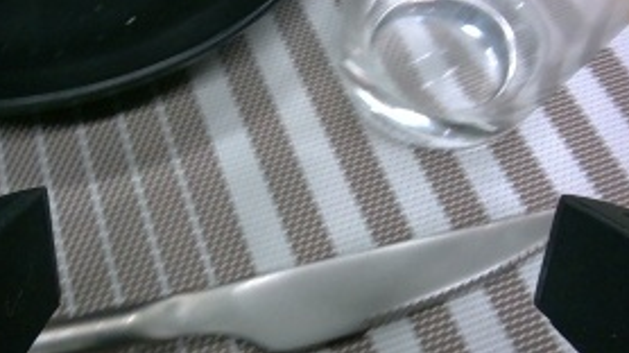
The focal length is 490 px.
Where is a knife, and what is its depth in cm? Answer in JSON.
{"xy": [288, 311], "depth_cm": 12.7}
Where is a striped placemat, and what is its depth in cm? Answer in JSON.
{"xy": [229, 184], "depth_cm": 14.5}
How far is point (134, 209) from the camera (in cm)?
14.3
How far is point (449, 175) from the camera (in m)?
0.146
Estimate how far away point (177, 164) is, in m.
0.148
